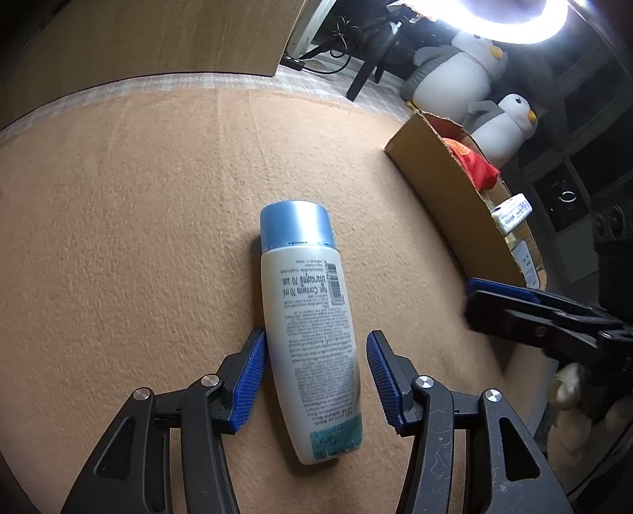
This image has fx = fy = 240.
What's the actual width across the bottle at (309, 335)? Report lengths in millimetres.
Something like 43 mm.
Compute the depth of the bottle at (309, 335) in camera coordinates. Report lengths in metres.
About 0.11 m from the camera.
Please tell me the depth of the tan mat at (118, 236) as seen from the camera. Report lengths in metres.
Roughly 0.11 m from the viewpoint.
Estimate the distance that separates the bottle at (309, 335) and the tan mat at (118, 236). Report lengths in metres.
My estimate is 0.12 m.
